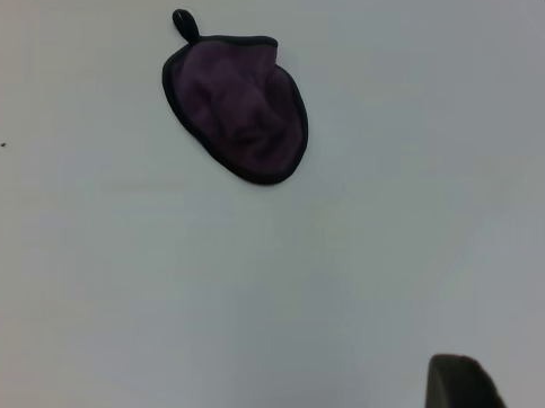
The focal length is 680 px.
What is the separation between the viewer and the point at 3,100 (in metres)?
0.595

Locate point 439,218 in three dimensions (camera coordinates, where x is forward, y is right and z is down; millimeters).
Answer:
(581, 139, 12)

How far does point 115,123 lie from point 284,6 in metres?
0.224

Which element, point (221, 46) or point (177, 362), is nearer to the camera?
point (177, 362)

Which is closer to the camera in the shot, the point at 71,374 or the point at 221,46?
the point at 71,374

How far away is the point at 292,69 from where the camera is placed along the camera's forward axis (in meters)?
0.654

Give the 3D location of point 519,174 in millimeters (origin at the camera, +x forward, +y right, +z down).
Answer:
(617, 217, -26)

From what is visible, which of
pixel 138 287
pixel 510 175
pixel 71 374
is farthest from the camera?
pixel 510 175

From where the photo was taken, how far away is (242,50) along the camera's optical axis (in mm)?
631

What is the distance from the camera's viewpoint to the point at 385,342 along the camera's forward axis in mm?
514

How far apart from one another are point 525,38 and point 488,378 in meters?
0.372

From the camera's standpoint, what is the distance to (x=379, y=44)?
686 mm

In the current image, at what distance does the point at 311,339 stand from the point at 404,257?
0.108 m

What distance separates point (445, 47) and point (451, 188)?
171mm

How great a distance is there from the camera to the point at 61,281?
0.509m

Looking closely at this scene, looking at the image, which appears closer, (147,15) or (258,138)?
(258,138)

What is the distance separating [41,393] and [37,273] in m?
0.093

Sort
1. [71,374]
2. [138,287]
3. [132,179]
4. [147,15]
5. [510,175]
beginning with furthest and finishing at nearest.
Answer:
[147,15] → [510,175] → [132,179] → [138,287] → [71,374]

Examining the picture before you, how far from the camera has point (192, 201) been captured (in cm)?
56.1

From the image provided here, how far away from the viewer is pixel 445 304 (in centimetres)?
53.7

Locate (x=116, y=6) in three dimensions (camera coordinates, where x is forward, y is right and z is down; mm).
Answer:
(673, -152, -194)

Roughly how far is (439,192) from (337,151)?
93mm

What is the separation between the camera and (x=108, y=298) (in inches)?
19.94
